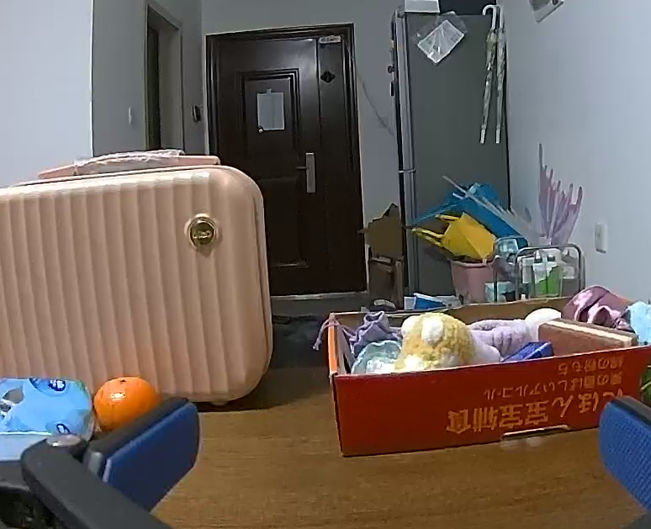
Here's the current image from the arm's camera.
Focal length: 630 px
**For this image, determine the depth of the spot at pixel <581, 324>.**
1.8 feet

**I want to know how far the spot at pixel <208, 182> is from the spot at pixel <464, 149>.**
9.0 feet

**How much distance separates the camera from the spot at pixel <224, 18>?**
15.6 feet

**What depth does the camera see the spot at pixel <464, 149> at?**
10.3 feet

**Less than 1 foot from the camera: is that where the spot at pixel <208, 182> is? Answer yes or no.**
No

